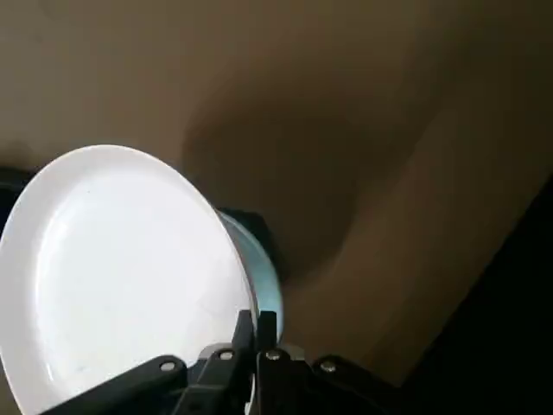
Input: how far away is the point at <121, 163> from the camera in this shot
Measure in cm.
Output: 17.1 cm
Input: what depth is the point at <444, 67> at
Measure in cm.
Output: 36.7 cm
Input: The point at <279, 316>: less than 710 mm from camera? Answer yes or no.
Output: Yes
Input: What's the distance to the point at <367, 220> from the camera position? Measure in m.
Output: 0.441 m
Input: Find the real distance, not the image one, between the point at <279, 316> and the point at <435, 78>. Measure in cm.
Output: 30.7 cm
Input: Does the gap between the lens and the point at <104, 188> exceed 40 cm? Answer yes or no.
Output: No
